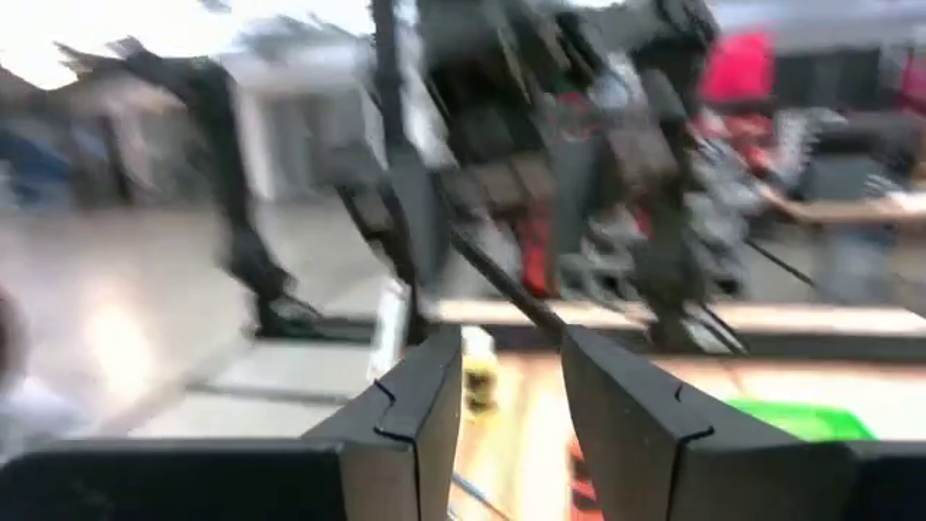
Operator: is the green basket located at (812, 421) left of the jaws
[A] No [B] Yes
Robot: [A]
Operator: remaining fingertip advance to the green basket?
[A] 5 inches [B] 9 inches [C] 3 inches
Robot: [B]
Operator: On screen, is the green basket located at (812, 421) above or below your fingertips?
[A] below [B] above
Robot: [A]
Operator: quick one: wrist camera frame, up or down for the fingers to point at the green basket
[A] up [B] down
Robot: [B]
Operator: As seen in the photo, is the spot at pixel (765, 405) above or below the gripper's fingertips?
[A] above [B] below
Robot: [B]
